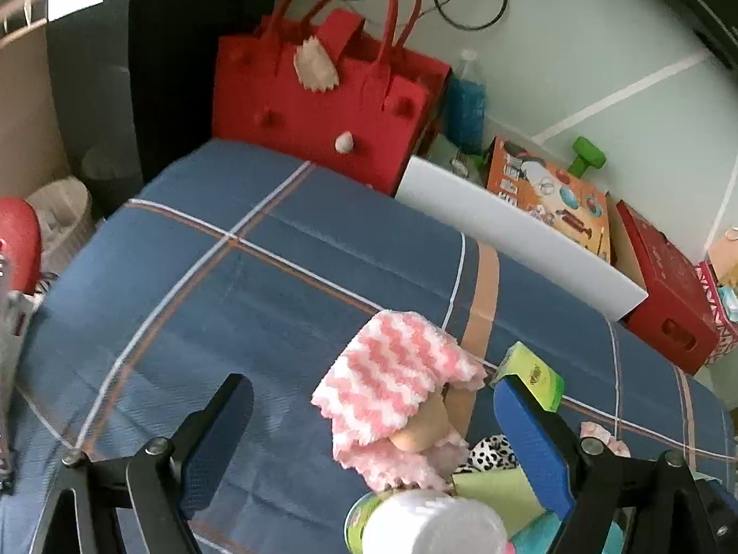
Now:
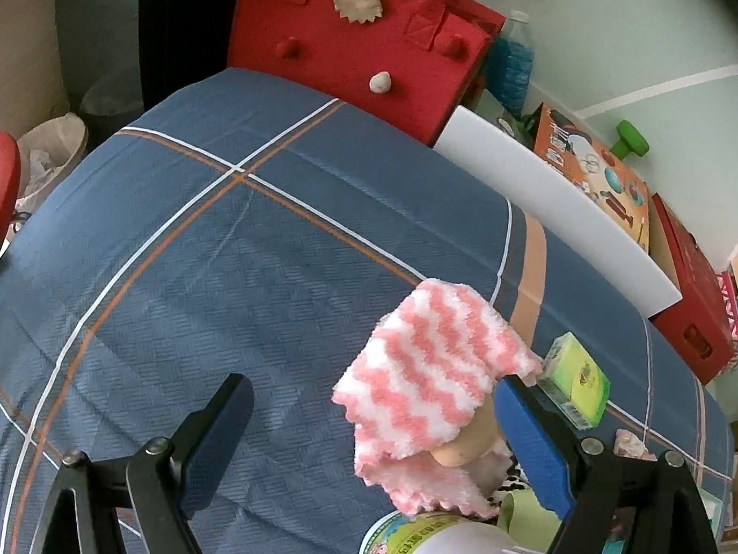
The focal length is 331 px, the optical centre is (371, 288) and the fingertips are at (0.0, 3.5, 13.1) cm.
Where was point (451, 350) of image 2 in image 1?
[402, 362]
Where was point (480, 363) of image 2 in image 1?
[426, 370]
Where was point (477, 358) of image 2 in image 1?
[425, 367]
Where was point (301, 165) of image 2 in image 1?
[283, 228]
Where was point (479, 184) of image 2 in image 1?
[437, 223]
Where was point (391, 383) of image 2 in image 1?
[352, 387]
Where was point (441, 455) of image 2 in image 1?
[398, 441]
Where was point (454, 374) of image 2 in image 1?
[402, 379]
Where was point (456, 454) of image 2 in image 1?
[410, 440]
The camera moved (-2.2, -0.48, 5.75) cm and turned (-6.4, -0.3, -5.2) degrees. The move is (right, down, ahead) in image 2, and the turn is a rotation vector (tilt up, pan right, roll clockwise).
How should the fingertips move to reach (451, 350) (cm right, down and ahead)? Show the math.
In image 1: (402, 362)
Lens distortion: small
Without the rotation = (402, 362) rotated by (6.4, 0.3, 5.2) degrees = (398, 327)
Shift in x = 398 - 451 = -53 px
Pixels from centre = 398 - 371 = 27 px
Depth = (focal length * move right - pixels from centre * move ahead) / shift = (331 * (-2.2) - 27 * 5.75) / (-53) = (-728.2 - 155.25) / (-53) = -883.45 / (-53) = 16.7 cm
Right of the camera = (x - centre x) * depth / focal length = (451 - 371) * 16.7 / 331 = 4.0 cm
Down from the camera = (y - centre y) * depth / focal length = (350 - 288) * 16.7 / 331 = 3.1 cm
Offset = (right, down, depth) - fingertips = (4.0, 3.1, 16.7) - (0.0, 3.5, 13.1) = (4.0, -0.4, 3.6) cm
Between the fingers? no
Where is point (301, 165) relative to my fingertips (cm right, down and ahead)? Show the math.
In image 1: (283, 228)
Lens distortion: too large to triangulate
Estimated depth: about 22.6 cm
Right of the camera: about -5.1 cm
Down from the camera: about -9.0 cm
Offset = (right, down, depth) - fingertips = (-5.1, -9.0, 22.6) - (0.0, 3.5, 13.1) = (-5.1, -12.5, 9.5) cm
Between the fingers? no
